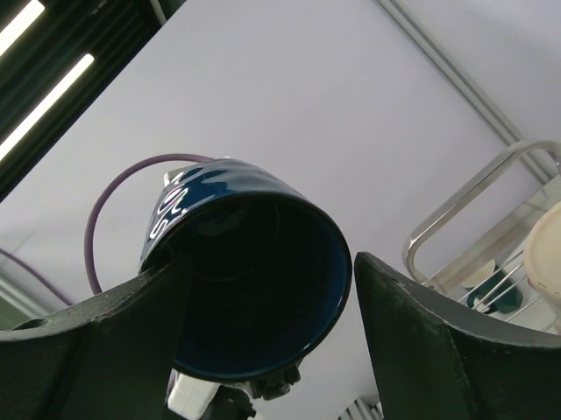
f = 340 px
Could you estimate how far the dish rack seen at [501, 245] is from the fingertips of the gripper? 0.326 m.
